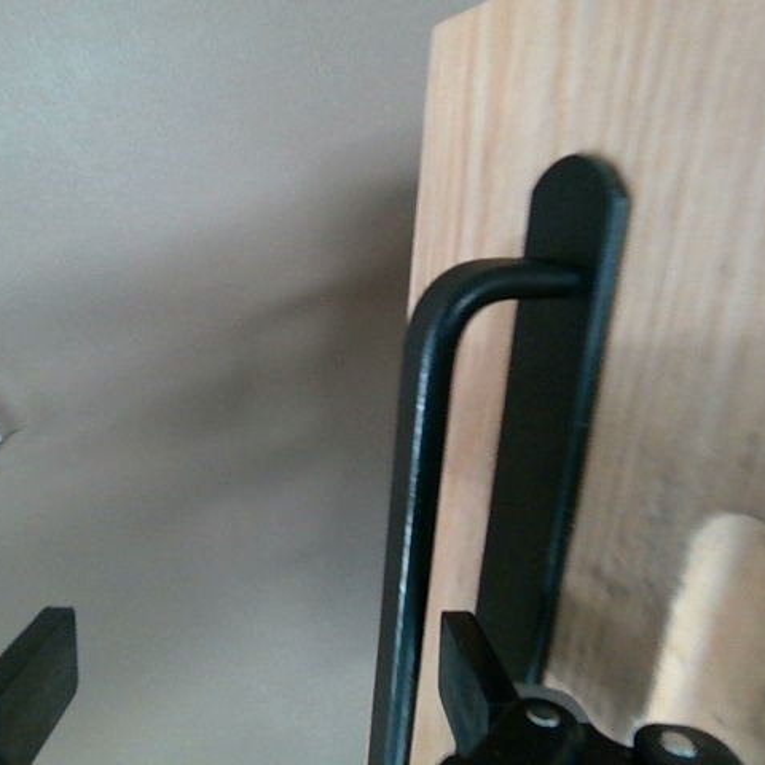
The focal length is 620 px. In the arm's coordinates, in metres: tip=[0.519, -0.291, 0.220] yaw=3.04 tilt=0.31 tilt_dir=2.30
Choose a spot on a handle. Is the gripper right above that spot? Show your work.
Handle: at (423, 509)
Spot straight below the gripper: (189, 353)
Gap right in the picture: about 0.031 m
Gap up in the picture: about 0.039 m, after correcting for the viewing angle (in raw pixels, the point is below the landing spot)
Picture right, in the arm's axes = (cos(yaw), sin(yaw)) = (cos(3.04), sin(3.04)) = (-0.995, 0.101)
Picture up, in the arm's axes = (-sin(yaw), cos(yaw)) = (-0.101, -0.995)
Move = gap right * picture right + gap up * picture up = 0.031 * (-0.995, 0.101) + 0.039 * (-0.101, -0.995) = (-0.035, -0.036) m
Goal = tip + move = (0.519, -0.291) + (-0.035, -0.036) = (0.484, -0.327) m
Length of the move = sqrt((-0.035)^2 + (-0.036)^2) = 0.050 m
Lined up (within 0.02 m)? 0.050 >= 0.02, so no
